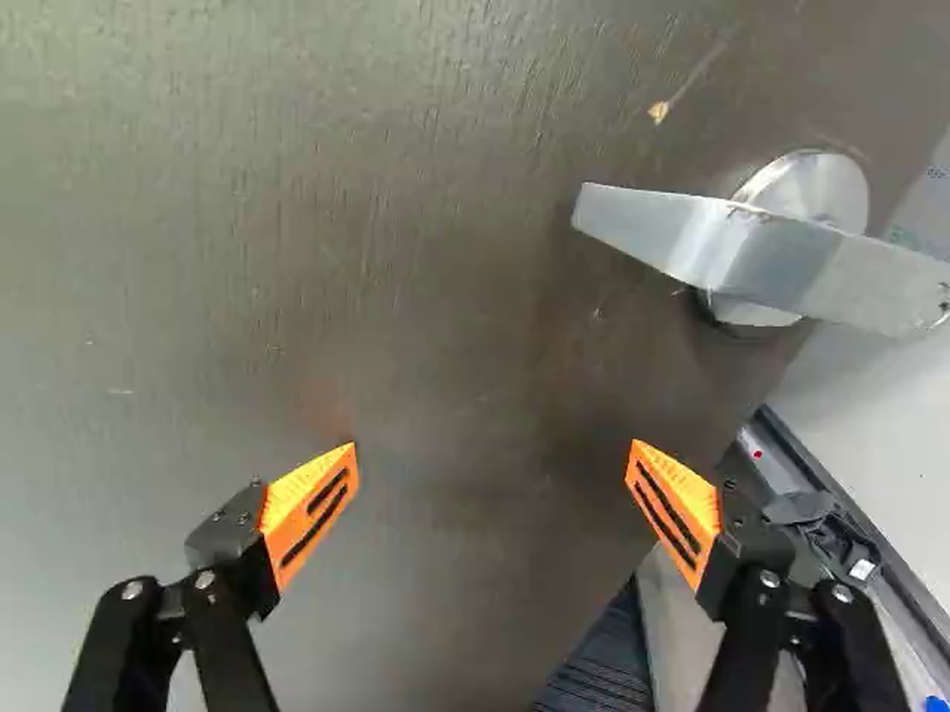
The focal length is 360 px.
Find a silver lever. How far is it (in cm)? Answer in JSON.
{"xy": [769, 252], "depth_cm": 9.2}
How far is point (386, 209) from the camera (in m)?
0.126
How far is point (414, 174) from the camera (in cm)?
12.2
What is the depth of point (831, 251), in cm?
9.3
